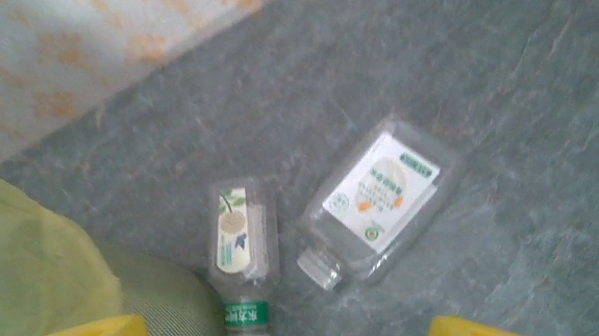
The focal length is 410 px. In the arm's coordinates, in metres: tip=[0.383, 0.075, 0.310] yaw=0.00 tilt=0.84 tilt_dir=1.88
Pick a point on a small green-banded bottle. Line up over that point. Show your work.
Small green-banded bottle: at (239, 269)
Going straight down, the gripper lands at: (396, 324)
Error right in the picture ≈ -0.125 m
Error up in the picture ≈ 0.048 m
Picture right, in the arm's axes = (cos(yaw), sin(yaw)) = (cos(0.00), sin(0.00)) = (1.000, 0.000)
Picture up, in the arm's axes = (-sin(yaw), cos(yaw)) = (0.000, 1.000)
Move = error right × picture right + error up × picture up = -0.125 × (1.000, 0.000) + 0.048 × (0.000, 1.000) = (-0.125, 0.048) m
New position = tip + move = (0.383, 0.075) + (-0.125, 0.048) = (0.258, 0.123) m
Distance to move = √((-0.125)² + 0.048²) = 0.134 m
Already lined up (within 0.02 m)? 0.134 ≥ 0.02, so no
